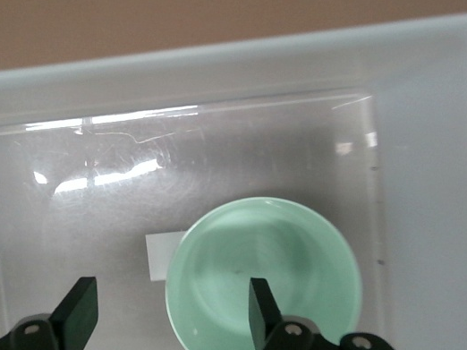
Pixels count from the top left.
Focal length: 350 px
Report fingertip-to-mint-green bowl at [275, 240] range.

11.3 centimeters

